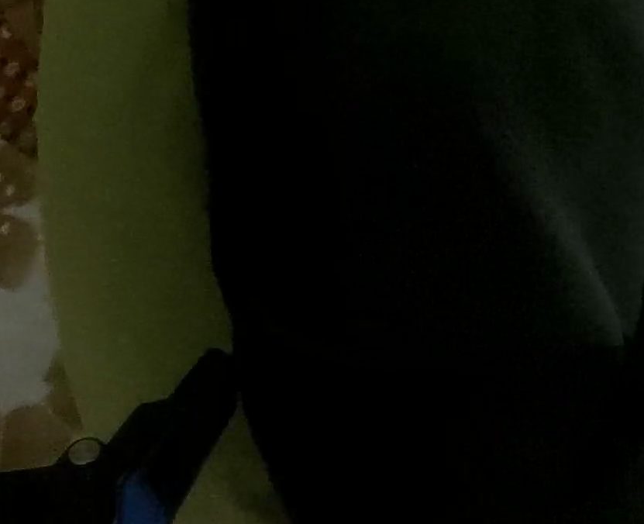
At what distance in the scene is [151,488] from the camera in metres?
0.088

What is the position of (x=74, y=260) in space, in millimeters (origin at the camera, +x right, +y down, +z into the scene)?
(-88, 1, 152)

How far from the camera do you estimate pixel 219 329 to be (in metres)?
0.142

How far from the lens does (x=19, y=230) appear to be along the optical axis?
20.9cm

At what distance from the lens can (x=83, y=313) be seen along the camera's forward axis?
154mm

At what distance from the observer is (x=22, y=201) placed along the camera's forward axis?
0.210m

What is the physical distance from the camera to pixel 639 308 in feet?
0.345

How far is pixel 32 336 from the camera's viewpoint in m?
0.214

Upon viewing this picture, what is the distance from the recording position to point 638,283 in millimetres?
104

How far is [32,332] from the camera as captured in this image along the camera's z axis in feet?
0.702
